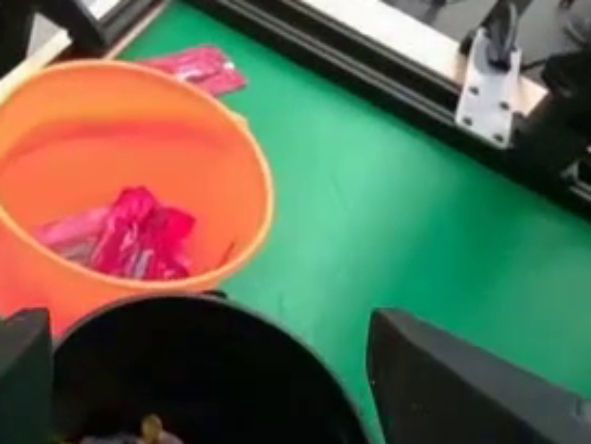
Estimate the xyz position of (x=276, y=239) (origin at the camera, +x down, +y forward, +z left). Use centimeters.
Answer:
(1.2, 50.3, 1.6)

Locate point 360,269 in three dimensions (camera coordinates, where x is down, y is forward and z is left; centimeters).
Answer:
(3.4, 51.8, -4.3)

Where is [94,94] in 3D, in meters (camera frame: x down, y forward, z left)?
(-0.071, 0.377, 0.112)

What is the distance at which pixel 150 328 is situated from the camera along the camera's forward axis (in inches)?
11.85

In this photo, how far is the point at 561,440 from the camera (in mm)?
71

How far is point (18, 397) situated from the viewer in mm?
81

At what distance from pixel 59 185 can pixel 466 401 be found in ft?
1.20

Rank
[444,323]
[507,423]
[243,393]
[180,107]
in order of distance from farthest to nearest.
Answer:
[444,323] → [180,107] → [243,393] → [507,423]

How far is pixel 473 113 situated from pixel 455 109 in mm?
18

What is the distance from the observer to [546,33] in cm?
284.2

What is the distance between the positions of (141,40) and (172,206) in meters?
0.22

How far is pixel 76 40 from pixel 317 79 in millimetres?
225

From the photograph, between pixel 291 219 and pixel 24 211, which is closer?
pixel 24 211

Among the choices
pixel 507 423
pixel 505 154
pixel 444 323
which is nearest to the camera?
pixel 507 423

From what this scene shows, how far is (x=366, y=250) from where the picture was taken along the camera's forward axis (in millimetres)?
533

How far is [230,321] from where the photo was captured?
305mm

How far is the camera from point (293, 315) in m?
0.47

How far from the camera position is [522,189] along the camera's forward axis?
0.66 meters

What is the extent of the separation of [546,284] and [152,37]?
0.37 meters

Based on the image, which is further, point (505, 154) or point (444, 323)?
point (505, 154)

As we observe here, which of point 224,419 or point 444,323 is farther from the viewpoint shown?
point 444,323

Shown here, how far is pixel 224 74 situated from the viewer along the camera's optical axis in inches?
23.35

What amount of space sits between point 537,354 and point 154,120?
32.1cm
